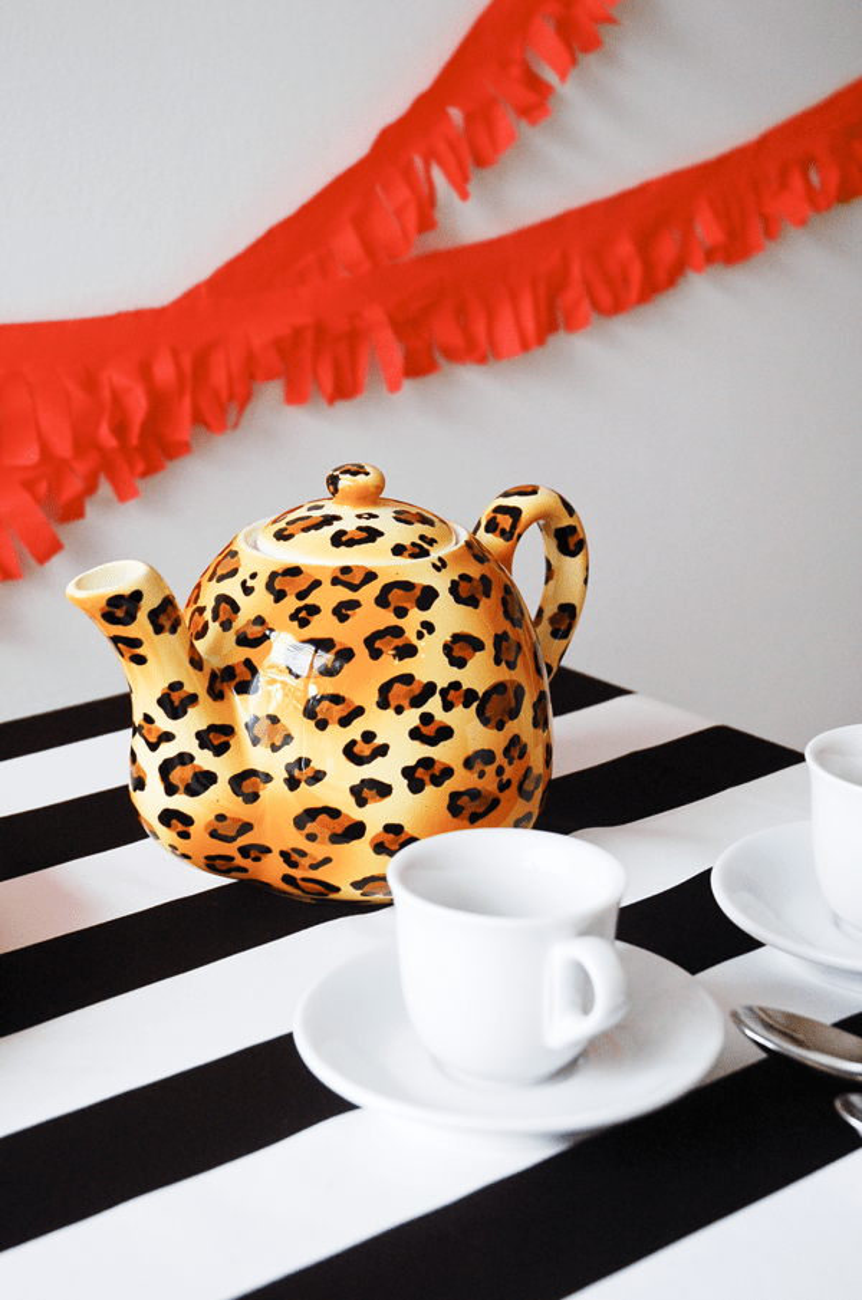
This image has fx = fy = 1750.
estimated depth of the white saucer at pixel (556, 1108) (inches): 20.9
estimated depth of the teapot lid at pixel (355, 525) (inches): 26.6
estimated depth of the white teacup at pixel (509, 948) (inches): 20.6
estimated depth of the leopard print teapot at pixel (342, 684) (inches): 25.2
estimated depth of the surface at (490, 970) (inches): 20.7
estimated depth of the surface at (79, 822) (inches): 29.9
